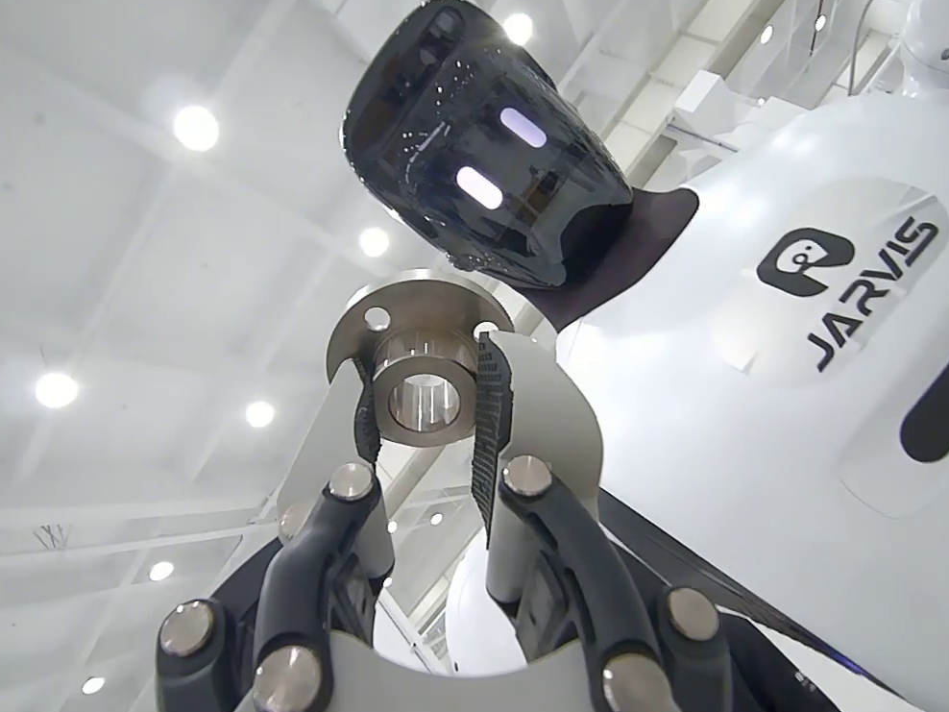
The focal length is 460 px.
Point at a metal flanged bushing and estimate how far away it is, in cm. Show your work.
Pixel: (408, 330)
Edges: (336, 326), (474, 378)
Size in the image = sqrt((474 - 336)^2 + (378 - 326)^2) = 147 px
True size: about 4.1 cm
Depth = focal length * true size / size in the image = 460 * 4.1 / 147 = 12.8 cm
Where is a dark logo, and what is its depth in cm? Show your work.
Pixel: (805, 249)
Edges: (780, 289), (830, 234)
Size in the image = sqrt((830 - 780)^2 + (289 - 234)^2) = 74 px
True size: about 3.1 cm
Depth = focal length * true size / size in the image = 460 * 3.1 / 74 = 19.3 cm
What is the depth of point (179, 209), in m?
3.196
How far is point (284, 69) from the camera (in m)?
3.129
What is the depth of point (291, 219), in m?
3.674
